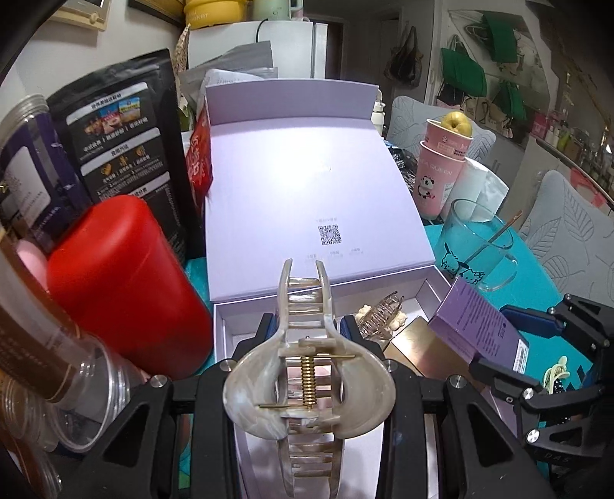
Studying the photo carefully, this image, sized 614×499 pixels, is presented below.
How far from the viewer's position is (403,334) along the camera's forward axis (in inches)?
7.21

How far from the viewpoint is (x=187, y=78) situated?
0.318 meters

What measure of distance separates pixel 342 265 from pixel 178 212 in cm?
18.0

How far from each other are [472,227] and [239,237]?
0.272 m

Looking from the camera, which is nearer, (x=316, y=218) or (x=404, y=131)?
(x=316, y=218)

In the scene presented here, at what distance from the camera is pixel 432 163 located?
12.51 inches

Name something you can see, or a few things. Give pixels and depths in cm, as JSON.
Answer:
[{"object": "gold flat pack", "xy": [418, 349], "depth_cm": 17.2}, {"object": "open lavender box", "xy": [230, 330], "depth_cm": 20.8}]

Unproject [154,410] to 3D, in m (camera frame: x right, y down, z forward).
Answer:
(-0.046, 0.046, 0.050)

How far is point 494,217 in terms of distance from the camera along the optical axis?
213mm

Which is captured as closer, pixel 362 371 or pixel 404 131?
pixel 362 371

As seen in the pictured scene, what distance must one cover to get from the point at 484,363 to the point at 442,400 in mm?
75

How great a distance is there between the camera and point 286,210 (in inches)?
8.43

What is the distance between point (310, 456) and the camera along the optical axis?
0.265 feet

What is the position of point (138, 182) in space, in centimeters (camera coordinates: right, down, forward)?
(-15.7, -7.3, 17.3)

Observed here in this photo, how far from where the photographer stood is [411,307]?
0.809 ft

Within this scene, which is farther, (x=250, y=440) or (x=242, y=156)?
(x=242, y=156)

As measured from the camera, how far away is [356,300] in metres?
0.223

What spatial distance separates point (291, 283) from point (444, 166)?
338 mm
